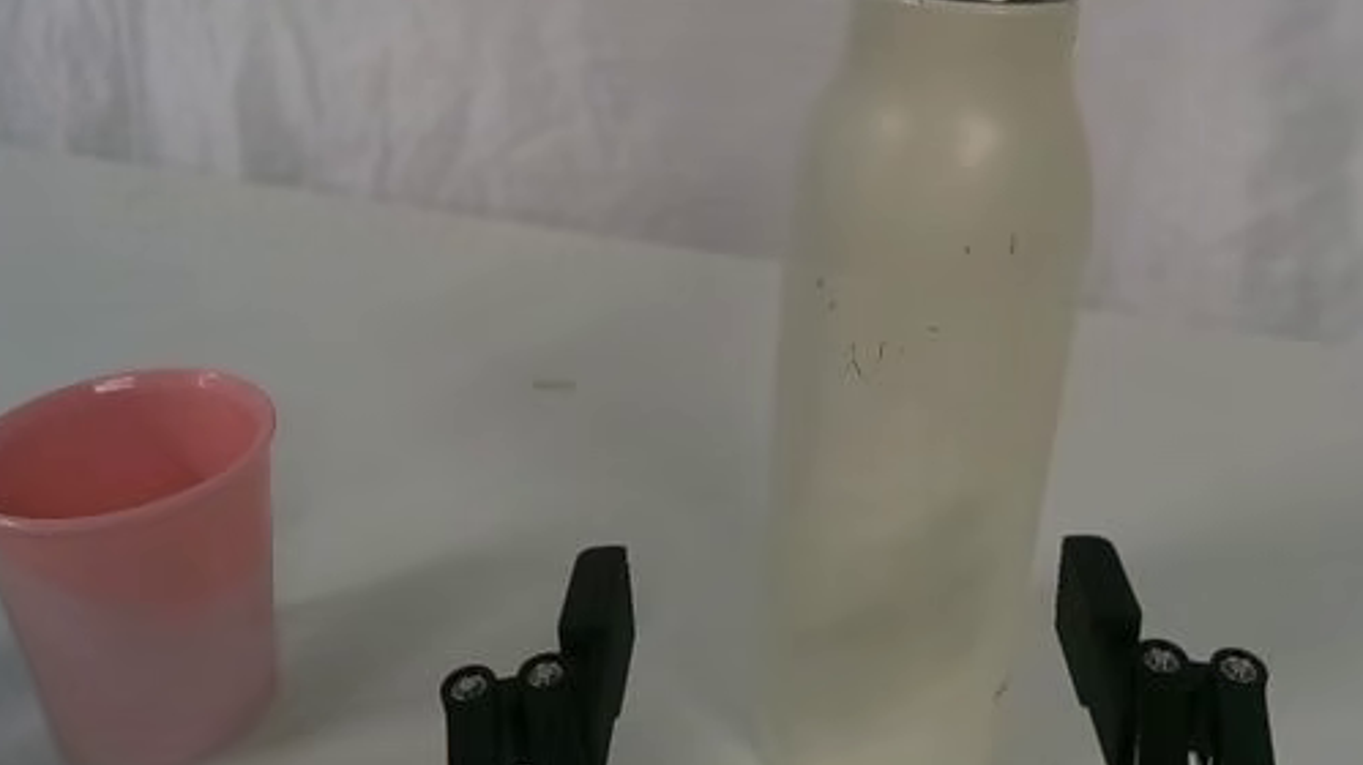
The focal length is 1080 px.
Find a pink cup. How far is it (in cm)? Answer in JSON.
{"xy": [178, 635], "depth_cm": 25.5}
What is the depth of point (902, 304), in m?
0.212
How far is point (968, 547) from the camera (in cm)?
23.1
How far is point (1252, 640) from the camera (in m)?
0.338
